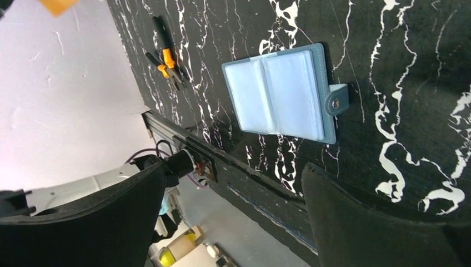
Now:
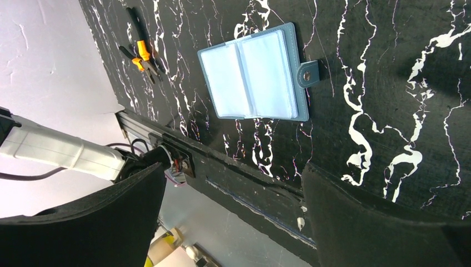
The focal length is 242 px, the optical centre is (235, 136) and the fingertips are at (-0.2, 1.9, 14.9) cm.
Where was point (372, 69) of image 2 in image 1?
[409, 99]
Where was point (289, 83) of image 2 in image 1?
[315, 105]
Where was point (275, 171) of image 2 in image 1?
[298, 188]
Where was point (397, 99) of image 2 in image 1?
[437, 132]
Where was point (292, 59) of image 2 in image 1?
[320, 80]
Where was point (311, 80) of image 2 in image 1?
[339, 107]
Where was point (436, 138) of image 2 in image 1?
out of view
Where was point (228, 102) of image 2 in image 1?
[251, 116]
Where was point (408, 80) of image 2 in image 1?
[452, 114]
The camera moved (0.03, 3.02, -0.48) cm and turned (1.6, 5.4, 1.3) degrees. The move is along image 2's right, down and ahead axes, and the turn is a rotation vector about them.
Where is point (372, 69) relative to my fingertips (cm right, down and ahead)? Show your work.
Same point in image 1: (409, 99)
Lens distortion: small
With the camera's turn undone = (409, 99) rotated by (-1.6, -5.4, -1.3) degrees = (375, 104)
Disparity in y = 104 - 69 = 35 px
Pixels from centre = 104 - 136 = -32 px
Depth = (focal length * move down - pixels from centre * move ahead) / disparity = (242 * 3.02 - (-32) * (-0.48)) / 35 = (730.84 - 15.36) / 35 = 715.48 / 35 = 20.4 cm
Right of the camera = (x - centre x) * depth / focal length = (372 - 235) * 20.4 / 242 = 11.5 cm
Down from the camera = (y - centre y) * depth / focal length = (69 - 136) * 20.4 / 242 = -5.6 cm
From the fingertips = (right, down, depth) - fingertips = (11.5, -5.6, 20.4) - (-0.2, 1.9, 14.9) = (11.7, -7.5, 5.5) cm
Between the fingers? no
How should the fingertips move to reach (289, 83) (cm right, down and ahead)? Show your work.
Same point in image 1: (315, 105)
Lens distortion: small
With the camera's turn undone = (315, 105) rotated by (-1.6, -5.4, -1.3) degrees = (290, 111)
Disparity in y = 111 - 83 = 28 px
Pixels from centre = 111 - 136 = -25 px
Depth = (focal length * move down - pixels from centre * move ahead) / disparity = (242 * 3.02 - (-25) * (-0.48)) / 28 = (730.84 - 12) / 28 = 718.84 / 28 = 25.7 cm
Right of the camera = (x - centre x) * depth / focal length = (289 - 235) * 25.7 / 242 = 5.7 cm
Down from the camera = (y - centre y) * depth / focal length = (83 - 136) * 25.7 / 242 = -5.6 cm
From the fingertips = (right, down, depth) - fingertips = (5.7, -5.6, 25.7) - (-0.2, 1.9, 14.9) = (5.9, -7.5, 10.8) cm
Between the fingers? no
